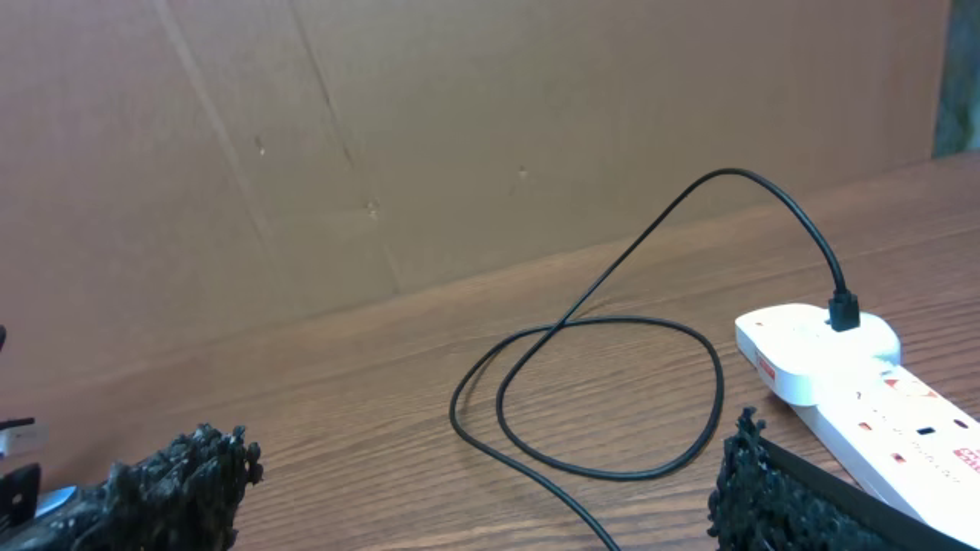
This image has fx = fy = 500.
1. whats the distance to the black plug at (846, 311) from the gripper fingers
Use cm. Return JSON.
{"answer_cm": 31.6}
